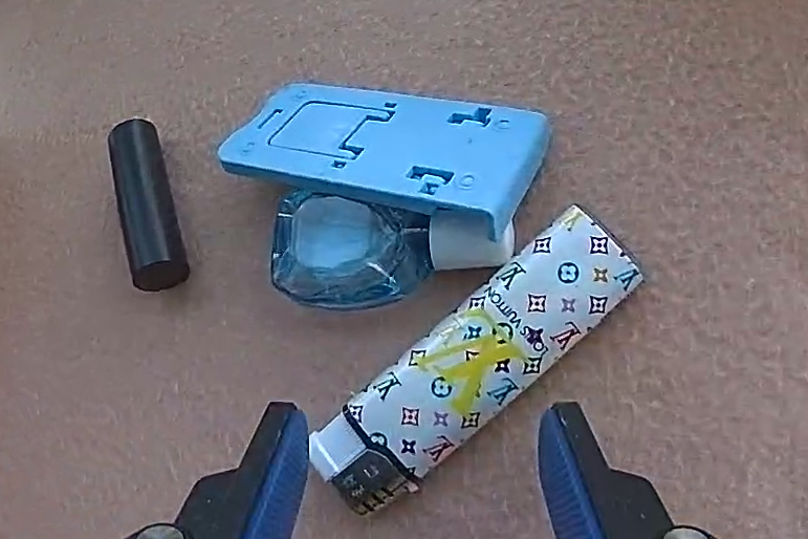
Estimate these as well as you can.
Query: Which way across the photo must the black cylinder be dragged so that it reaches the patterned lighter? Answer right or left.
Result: right
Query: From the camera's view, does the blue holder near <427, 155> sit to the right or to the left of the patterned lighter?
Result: left
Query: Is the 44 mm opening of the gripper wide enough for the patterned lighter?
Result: Yes.
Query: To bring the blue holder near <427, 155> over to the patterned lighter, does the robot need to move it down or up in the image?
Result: down
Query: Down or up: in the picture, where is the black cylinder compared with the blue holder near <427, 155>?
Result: down
